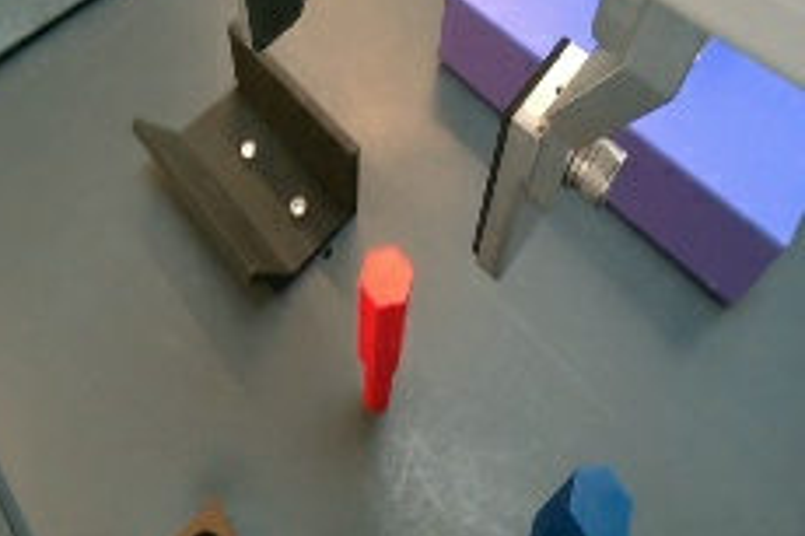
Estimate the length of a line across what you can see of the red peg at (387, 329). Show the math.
Real size ≈ 2.0 cm
Edges: (358, 329), (404, 329)
Size in the image = 404 - 358 = 46 px
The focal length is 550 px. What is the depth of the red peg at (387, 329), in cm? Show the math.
Depth = focal length * real size / size in the image = 550 * 2.0 / 46 = 23.9 cm
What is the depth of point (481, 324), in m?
0.328
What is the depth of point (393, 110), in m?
0.400
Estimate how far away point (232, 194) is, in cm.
36.0
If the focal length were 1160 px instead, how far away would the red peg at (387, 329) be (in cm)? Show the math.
Depth = focal length * real size / size in the image = 1160 * 2.0 / 46 = 50.4 cm
